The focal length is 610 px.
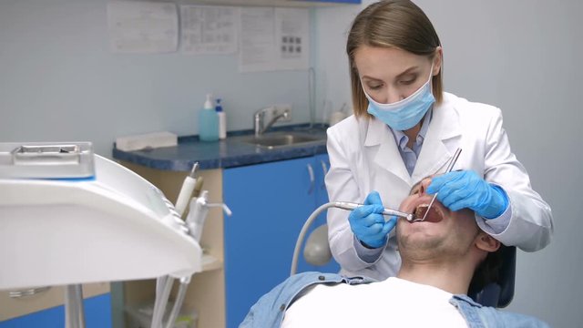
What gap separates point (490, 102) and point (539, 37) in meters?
0.34

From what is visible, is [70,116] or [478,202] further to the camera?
[70,116]

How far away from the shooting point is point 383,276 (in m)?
1.60

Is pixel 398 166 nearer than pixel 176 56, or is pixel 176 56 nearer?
pixel 398 166

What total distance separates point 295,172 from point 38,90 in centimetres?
109

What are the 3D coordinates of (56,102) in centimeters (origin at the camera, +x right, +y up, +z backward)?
(-94, 25, -245)

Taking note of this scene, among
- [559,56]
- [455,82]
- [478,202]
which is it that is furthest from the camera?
[455,82]

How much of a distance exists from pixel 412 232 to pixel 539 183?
50.3 inches

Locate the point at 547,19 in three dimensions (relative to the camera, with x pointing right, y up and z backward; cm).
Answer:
(99, 56, -238)

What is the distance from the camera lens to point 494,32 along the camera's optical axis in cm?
258

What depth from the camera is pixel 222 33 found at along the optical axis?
9.59 ft

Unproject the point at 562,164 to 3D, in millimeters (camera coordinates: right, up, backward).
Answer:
(1048, -2, -2367)

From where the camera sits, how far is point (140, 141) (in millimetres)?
2609

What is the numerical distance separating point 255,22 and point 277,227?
3.50 ft

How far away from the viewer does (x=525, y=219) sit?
1318 mm

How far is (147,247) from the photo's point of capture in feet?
2.49

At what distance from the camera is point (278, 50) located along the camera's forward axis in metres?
3.18

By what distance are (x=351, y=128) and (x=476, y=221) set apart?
0.44m

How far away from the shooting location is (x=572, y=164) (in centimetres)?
234

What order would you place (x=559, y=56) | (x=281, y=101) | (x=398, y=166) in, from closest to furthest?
(x=398, y=166) < (x=559, y=56) < (x=281, y=101)

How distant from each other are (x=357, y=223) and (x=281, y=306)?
0.26 meters

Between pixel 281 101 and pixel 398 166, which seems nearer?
pixel 398 166

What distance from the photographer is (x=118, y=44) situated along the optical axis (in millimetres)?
2582
